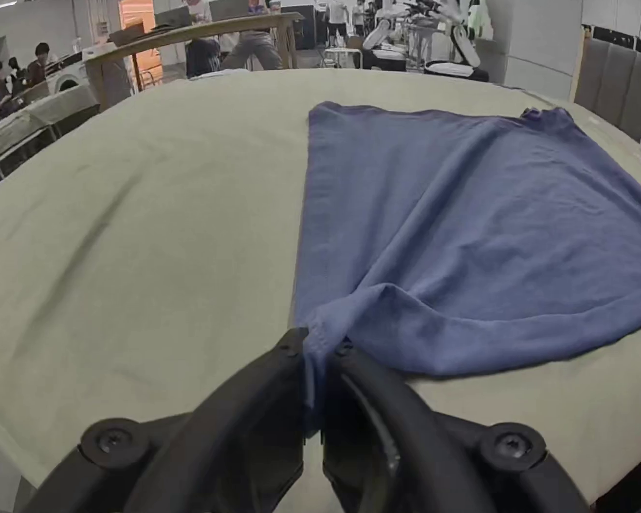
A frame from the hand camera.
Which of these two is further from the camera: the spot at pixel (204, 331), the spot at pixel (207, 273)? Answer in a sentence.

The spot at pixel (207, 273), it's more distant.

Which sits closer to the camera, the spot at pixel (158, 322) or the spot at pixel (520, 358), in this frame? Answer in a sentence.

I'd say the spot at pixel (520, 358).

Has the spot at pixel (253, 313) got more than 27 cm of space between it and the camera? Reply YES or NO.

NO.

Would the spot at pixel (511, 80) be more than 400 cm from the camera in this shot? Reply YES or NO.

NO.

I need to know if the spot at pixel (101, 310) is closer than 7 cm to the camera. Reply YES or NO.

NO.

